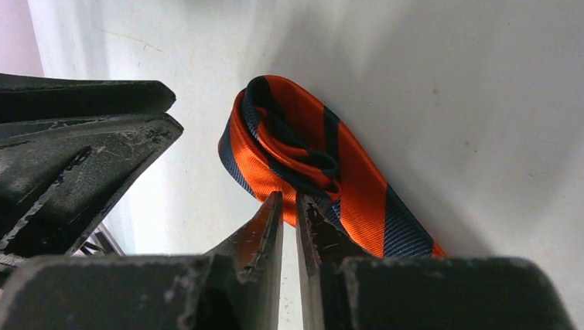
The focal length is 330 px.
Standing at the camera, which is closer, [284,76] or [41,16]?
[284,76]

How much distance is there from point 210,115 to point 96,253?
1.386 feet

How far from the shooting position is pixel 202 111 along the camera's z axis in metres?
0.219

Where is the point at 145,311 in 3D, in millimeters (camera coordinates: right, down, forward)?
(-16, 16, 35)

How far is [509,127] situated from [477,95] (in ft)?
0.044

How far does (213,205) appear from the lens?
0.244 metres

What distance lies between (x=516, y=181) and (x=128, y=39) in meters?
0.284

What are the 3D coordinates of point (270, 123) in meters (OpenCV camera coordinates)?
(-0.009, -0.018, 0.140)

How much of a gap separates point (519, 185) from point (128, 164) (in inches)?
5.76

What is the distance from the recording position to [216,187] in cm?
23.4

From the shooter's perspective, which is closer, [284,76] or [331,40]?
[331,40]

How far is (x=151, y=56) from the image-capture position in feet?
0.813

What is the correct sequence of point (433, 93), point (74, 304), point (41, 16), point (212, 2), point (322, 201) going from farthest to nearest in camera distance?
point (41, 16), point (212, 2), point (322, 201), point (433, 93), point (74, 304)

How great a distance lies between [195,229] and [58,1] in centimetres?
31.9

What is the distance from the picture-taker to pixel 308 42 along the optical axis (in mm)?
143

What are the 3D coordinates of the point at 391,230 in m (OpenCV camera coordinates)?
(0.038, 0.025, 0.128)

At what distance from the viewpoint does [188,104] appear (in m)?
0.229

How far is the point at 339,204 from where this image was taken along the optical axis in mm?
138

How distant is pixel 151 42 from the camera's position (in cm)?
24.2

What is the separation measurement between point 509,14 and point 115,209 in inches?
18.29

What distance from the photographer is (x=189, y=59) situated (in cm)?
21.3

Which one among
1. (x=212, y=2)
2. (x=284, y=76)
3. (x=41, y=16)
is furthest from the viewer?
(x=41, y=16)

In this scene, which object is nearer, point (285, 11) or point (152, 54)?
point (285, 11)
